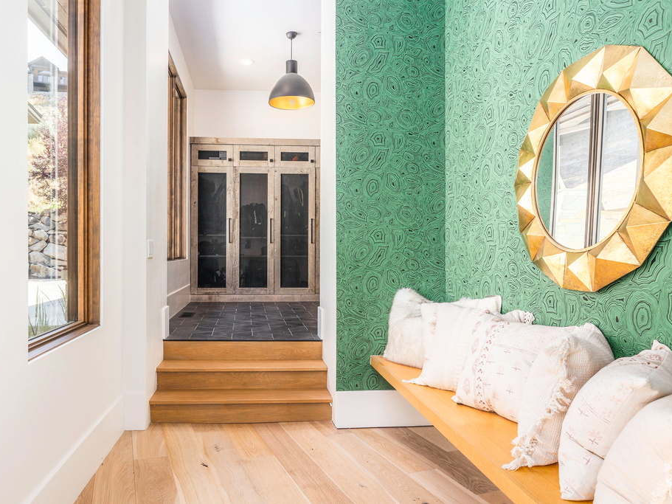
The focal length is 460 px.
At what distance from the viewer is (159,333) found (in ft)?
9.12

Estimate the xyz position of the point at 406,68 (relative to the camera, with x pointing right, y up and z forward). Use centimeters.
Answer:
(39, 101, 254)

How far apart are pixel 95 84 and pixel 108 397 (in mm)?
1521

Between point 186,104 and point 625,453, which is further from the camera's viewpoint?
point 186,104

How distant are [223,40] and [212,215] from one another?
74.5 inches

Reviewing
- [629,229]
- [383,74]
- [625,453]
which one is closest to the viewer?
[625,453]

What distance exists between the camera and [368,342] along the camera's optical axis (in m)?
2.51

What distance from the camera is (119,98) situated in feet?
7.77

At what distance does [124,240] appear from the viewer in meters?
2.44

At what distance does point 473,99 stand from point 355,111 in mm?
614

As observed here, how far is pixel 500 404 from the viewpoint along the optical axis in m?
1.60

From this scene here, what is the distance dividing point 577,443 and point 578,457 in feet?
0.11

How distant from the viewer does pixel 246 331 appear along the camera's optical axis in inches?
128

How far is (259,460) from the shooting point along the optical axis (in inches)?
83.1

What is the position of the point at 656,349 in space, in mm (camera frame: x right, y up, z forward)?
(851, -259, 1244)

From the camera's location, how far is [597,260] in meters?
1.43

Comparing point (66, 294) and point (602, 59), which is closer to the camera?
point (602, 59)

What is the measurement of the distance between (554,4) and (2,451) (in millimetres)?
2310

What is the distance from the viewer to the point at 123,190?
2422 mm

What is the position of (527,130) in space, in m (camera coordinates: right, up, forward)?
(0.77, 0.49, 1.86)

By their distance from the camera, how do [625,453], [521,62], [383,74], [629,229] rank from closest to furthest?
[625,453] < [629,229] < [521,62] < [383,74]

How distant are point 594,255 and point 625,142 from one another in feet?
1.13

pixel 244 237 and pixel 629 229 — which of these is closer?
pixel 629 229
